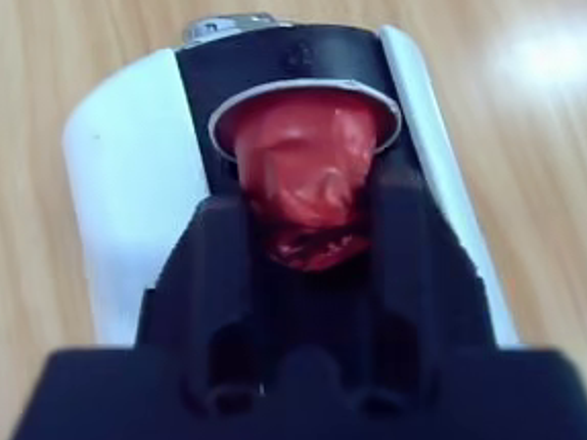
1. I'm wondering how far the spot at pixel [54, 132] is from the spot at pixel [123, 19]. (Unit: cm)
8.0 cm.
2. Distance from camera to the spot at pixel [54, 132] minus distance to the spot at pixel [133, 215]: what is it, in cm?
20.2 cm.
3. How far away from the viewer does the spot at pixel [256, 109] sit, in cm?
11.2 cm.
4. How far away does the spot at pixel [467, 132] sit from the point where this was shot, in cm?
39.8 cm.
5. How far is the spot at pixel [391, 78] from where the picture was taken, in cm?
13.2 cm.
